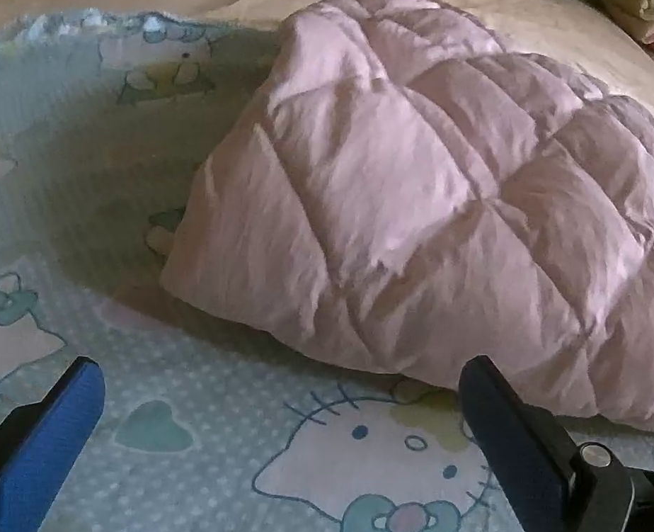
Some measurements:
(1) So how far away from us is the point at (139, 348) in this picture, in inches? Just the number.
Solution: 6.9
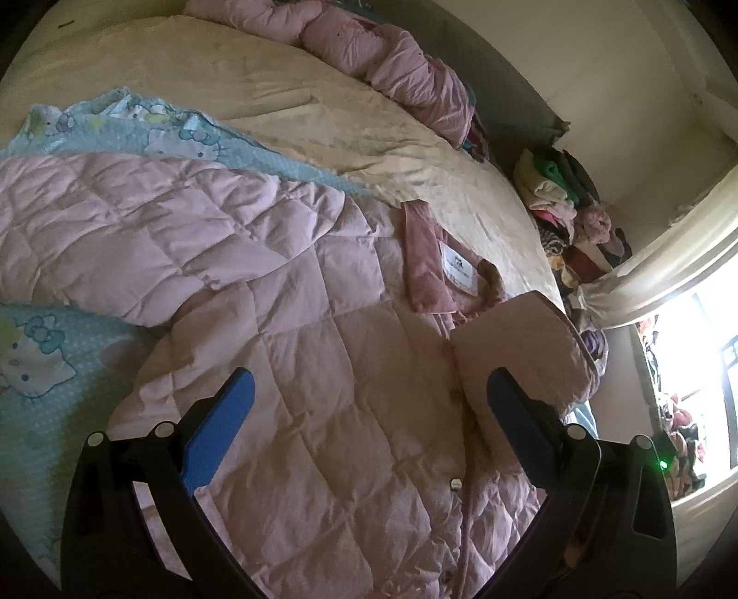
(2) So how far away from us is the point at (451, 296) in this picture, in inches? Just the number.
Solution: 13.7
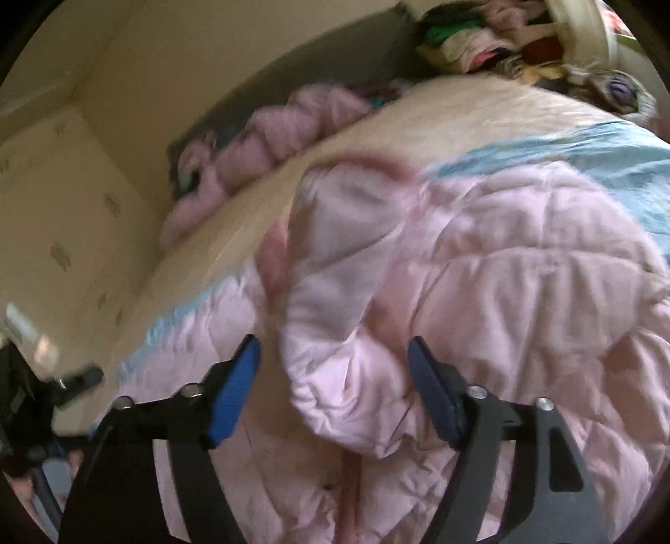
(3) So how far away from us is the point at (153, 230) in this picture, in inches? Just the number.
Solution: 85.5
